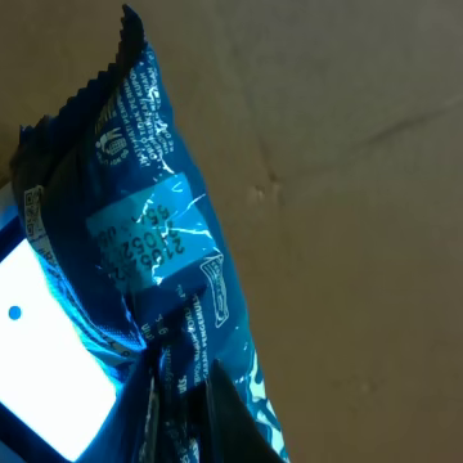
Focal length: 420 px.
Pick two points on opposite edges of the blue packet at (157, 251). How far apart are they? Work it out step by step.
Actual size ≈ 4.1 cm
Edges: (52, 292), (219, 228)
Apparent size = √((219 − 52)² + (292 − 228)²) = 179 px
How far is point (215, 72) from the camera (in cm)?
18.9
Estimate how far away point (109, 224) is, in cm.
8.6
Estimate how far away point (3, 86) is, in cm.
20.0
